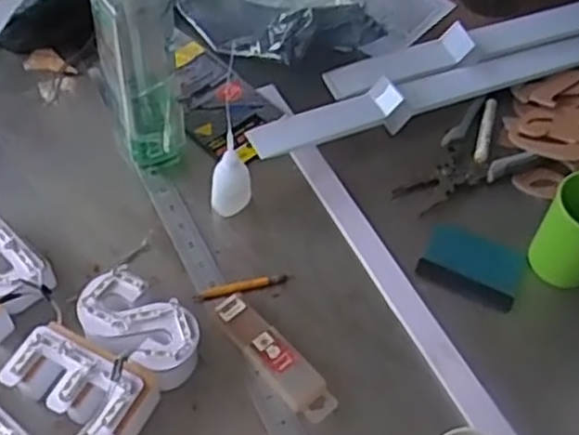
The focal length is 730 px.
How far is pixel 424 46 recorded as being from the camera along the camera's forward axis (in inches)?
35.59

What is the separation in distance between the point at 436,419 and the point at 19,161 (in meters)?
0.509

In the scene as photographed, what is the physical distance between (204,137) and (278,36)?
0.147 m

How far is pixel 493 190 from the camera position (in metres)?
0.815

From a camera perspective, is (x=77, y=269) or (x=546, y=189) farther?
(x=546, y=189)

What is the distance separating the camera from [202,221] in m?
0.765

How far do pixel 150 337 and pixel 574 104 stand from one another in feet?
1.984

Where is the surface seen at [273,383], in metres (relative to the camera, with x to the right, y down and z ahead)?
(-0.014, 0.147, 0.646)

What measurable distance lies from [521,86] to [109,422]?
0.648 meters

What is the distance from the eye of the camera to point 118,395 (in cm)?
59.1

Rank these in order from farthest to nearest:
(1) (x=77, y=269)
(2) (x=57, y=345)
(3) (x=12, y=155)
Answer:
1. (3) (x=12, y=155)
2. (1) (x=77, y=269)
3. (2) (x=57, y=345)

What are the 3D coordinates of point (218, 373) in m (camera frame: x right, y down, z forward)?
(-0.063, 0.139, 0.650)

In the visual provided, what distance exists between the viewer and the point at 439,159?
835 mm

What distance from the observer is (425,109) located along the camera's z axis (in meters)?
0.841

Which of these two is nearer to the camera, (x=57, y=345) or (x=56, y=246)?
(x=57, y=345)

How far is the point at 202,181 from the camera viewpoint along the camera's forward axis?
31.20 inches

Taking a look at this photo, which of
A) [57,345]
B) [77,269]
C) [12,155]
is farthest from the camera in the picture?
[12,155]

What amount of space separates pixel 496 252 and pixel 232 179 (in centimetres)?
28.4

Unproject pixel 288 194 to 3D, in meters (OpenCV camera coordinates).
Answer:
(-0.002, -0.025, 0.797)

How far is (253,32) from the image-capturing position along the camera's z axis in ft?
2.896

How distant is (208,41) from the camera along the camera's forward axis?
0.904 m

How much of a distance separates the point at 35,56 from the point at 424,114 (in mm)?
475
